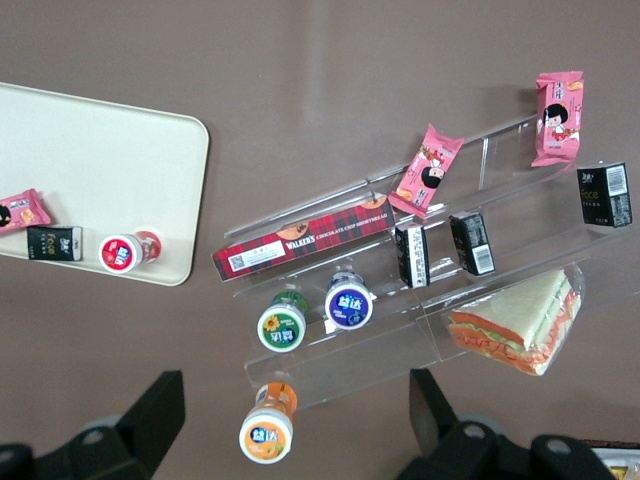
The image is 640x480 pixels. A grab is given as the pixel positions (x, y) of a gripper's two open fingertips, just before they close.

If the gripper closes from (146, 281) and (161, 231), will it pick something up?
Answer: No

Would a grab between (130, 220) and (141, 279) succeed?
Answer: Yes

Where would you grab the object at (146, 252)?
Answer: [[122, 226], [138, 275]]

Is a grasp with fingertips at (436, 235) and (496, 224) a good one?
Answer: Yes

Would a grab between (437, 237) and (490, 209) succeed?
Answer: Yes

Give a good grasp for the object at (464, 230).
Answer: [[444, 252], [495, 238]]

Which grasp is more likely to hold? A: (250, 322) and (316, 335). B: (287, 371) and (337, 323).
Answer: A

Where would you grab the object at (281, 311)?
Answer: [[256, 309], [313, 332]]

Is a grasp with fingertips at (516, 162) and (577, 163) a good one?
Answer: No

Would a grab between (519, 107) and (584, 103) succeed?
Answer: Yes

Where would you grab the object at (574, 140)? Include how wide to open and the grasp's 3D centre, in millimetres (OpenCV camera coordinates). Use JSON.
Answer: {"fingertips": [[518, 135], [581, 128]], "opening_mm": 88, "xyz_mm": [318, -153, 538]}

